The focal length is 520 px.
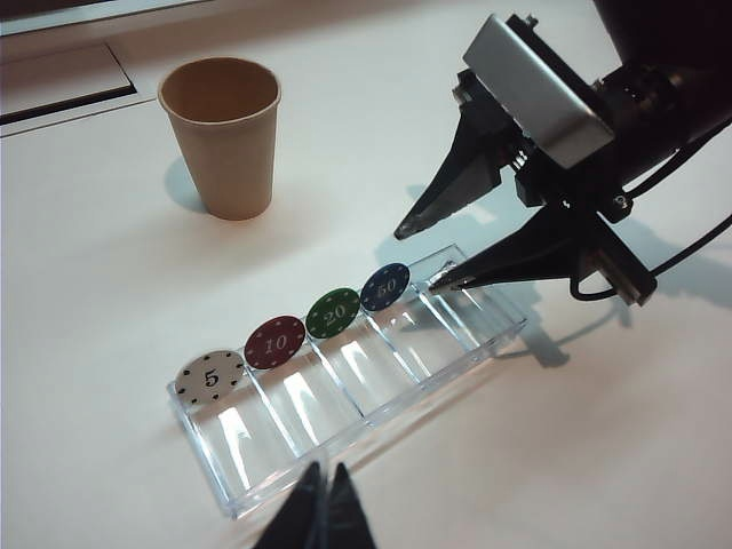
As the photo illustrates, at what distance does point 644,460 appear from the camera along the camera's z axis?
12.05 inches

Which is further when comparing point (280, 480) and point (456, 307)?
point (456, 307)

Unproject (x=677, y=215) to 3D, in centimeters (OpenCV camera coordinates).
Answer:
(25.7, -5.1, 44.4)

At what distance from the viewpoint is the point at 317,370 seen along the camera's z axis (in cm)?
31.7

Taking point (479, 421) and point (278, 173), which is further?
point (278, 173)

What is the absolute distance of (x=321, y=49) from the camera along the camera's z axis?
0.546 meters

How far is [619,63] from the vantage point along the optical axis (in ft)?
1.968

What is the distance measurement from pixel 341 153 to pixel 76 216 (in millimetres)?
209

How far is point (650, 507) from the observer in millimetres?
289

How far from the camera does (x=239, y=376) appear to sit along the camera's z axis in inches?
11.78

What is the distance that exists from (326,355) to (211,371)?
0.072 m

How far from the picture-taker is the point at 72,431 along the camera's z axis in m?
0.281

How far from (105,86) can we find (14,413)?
31.1 cm

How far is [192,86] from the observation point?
0.350 metres

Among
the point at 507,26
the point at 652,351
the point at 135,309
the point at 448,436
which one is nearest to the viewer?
the point at 507,26

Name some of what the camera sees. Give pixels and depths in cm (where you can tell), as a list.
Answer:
- tan paper cup (223, 130): 31.2 cm
- clear chip tray (480, 332)

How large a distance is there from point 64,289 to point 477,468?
0.912 feet

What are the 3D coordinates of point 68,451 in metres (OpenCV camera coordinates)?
(-0.162, 0.092, 0.274)
